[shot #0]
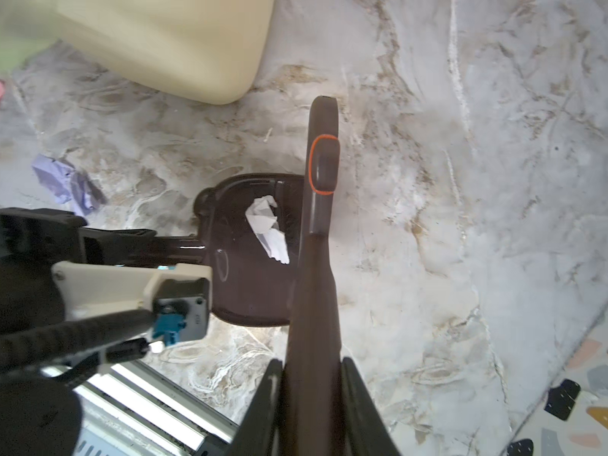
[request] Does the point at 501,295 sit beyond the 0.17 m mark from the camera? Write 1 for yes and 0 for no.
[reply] 1
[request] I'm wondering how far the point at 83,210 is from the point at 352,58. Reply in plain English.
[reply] It's about 0.353 m.
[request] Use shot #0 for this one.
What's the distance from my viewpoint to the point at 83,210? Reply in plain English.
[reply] That's 0.298 m.
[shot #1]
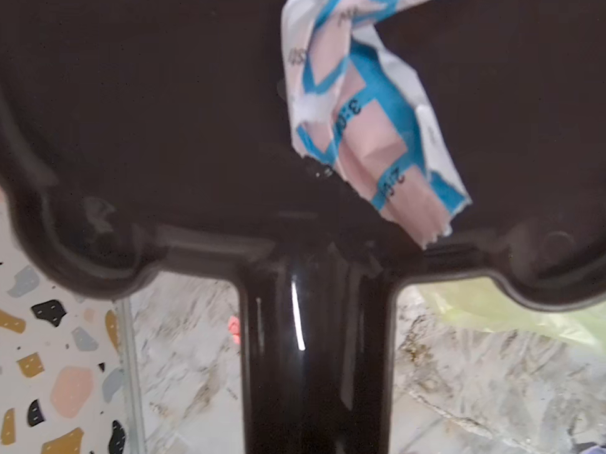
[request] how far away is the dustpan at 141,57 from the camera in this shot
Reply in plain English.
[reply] 0.092 m from the camera.
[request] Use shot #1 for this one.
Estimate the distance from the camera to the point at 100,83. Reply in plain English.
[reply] The depth is 0.091 m.
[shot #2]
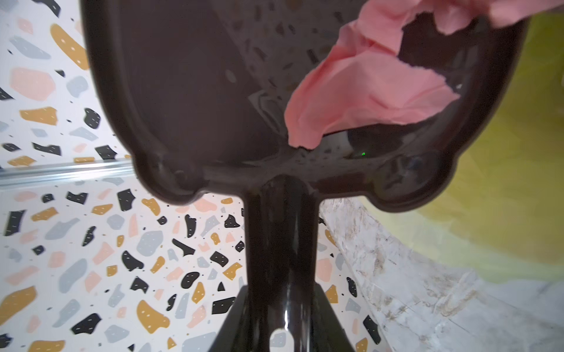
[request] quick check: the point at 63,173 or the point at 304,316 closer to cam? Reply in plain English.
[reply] The point at 304,316, by the look of it.
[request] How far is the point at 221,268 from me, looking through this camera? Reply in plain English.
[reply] 0.500 m.
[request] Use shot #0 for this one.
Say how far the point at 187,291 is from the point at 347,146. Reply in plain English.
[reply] Roughly 0.235 m in a straight line.
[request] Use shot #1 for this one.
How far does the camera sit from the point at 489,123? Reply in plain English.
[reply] Depth: 0.090 m.
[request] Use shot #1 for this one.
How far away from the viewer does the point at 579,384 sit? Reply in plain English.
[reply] The point at 579,384 sits about 0.340 m away.
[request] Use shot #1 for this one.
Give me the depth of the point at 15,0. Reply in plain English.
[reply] Maybe 0.091 m.
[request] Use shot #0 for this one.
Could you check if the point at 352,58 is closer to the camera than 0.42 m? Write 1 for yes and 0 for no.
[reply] 1
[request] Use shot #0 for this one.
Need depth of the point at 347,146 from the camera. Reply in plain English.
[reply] 0.313 m from the camera.
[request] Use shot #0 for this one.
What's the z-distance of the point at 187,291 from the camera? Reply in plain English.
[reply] 0.166 m, roughly.
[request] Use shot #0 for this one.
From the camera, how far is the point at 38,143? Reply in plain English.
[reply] I'd estimate 0.306 m.
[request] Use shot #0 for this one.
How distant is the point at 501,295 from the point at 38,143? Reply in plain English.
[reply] Just about 0.596 m.
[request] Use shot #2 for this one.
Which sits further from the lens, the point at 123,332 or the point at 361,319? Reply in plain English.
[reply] The point at 361,319, by depth.
